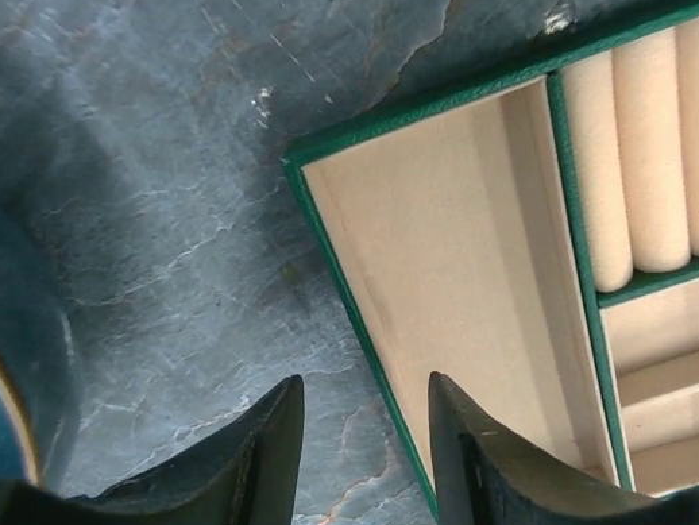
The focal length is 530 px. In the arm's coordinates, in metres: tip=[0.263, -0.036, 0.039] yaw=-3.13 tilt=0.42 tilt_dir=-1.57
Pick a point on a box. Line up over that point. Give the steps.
Box: pixel (458, 203)
Going straight down, the gripper lands at: (365, 365)
Error right in the picture ≈ 0.029 m
Error up in the picture ≈ 0.044 m
Picture right, in the arm's axes = (cos(yaw), sin(yaw)) = (cos(-3.13), sin(-3.13)) = (-1.000, -0.012)
Picture up, in the arm's axes = (-sin(yaw), cos(yaw)) = (0.012, -1.000)
Move = error right · picture right + error up · picture up = 0.029 · (-1.000, -0.012) + 0.044 · (0.012, -1.000) = (-0.028, -0.044) m
Goal = tip + move = (0.263, -0.036) + (-0.028, -0.044) = (0.235, -0.080) m
Length of the move = √((-0.028)² + (-0.044)²) = 0.052 m
Lined up before the move (within 0.02 m)? 0.052 ≥ 0.02, so no
